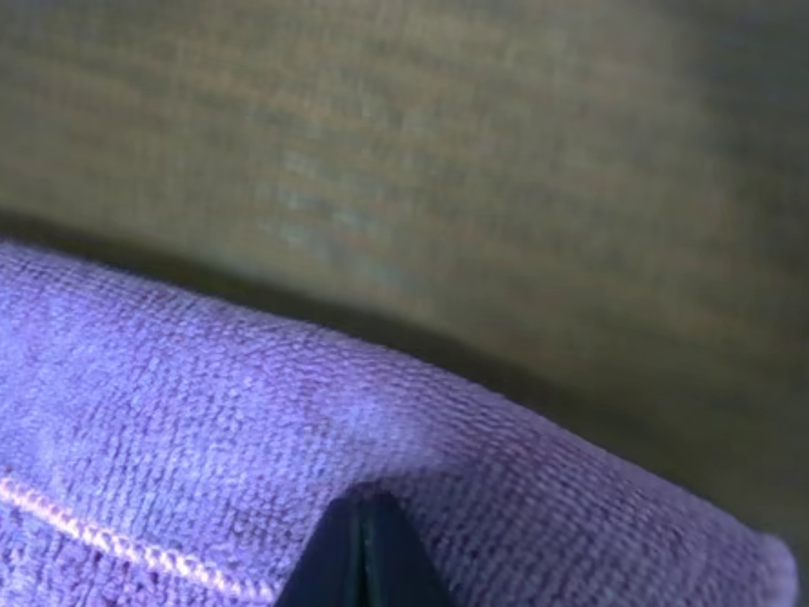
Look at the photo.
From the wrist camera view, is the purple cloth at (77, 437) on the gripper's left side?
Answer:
yep
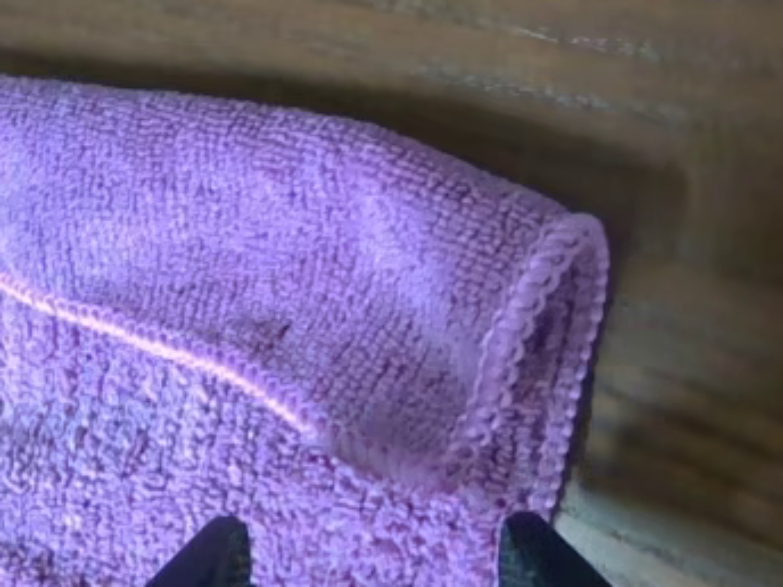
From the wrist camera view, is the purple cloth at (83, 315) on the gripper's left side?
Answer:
yep
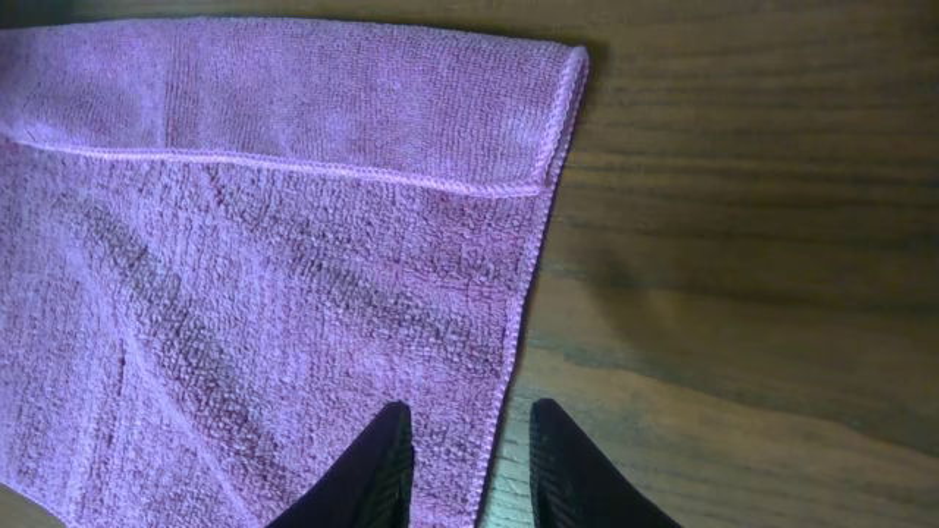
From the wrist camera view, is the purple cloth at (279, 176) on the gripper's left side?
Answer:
yep
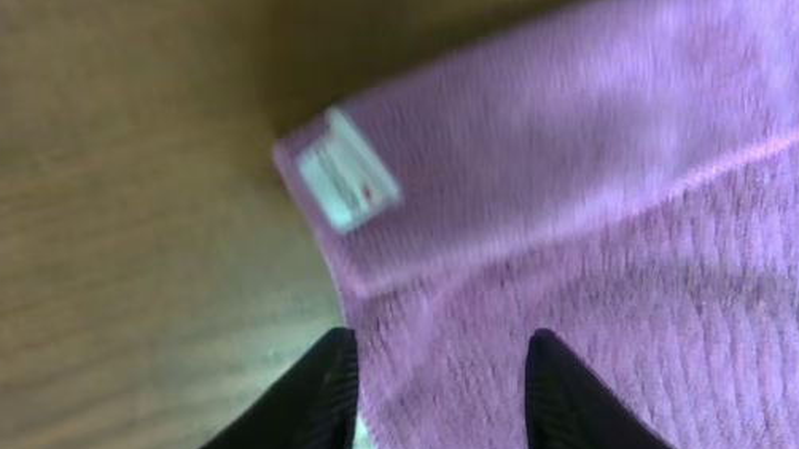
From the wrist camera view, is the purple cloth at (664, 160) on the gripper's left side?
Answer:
nope
